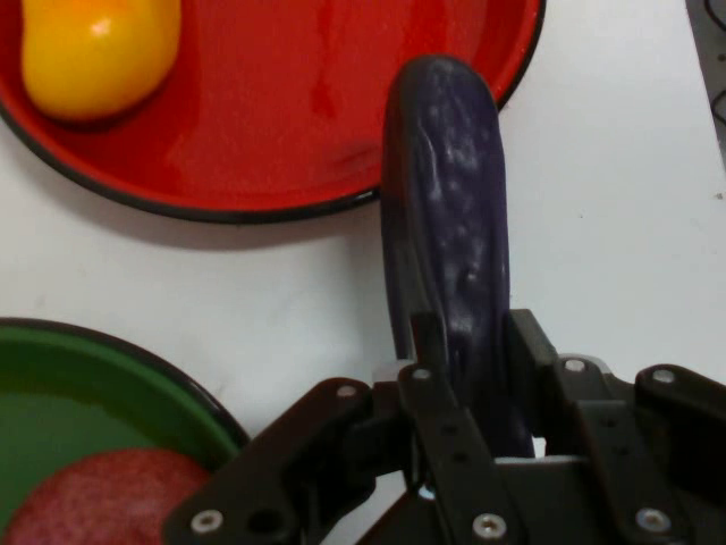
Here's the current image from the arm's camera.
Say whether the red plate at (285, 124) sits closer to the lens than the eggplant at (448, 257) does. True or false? false
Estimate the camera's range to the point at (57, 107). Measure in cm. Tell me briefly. Roughly 27.3cm from the viewpoint.
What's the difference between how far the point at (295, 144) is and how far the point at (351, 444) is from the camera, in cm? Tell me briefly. 16.1cm, approximately.
